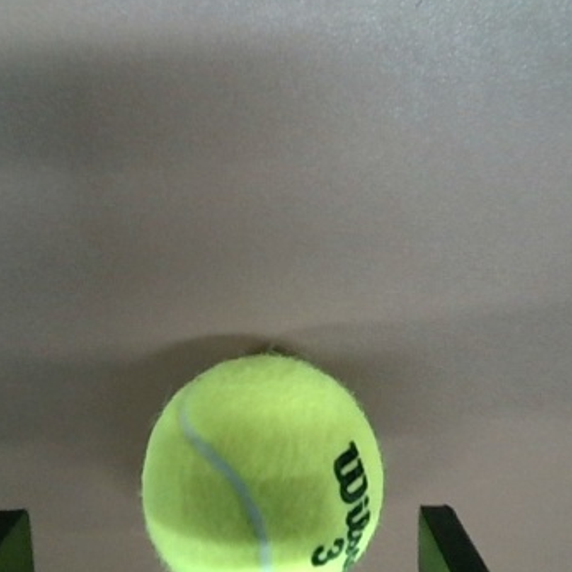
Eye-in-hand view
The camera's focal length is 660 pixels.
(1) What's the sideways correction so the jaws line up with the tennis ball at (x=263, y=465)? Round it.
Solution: 1cm right
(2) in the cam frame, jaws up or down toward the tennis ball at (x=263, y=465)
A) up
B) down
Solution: A) up
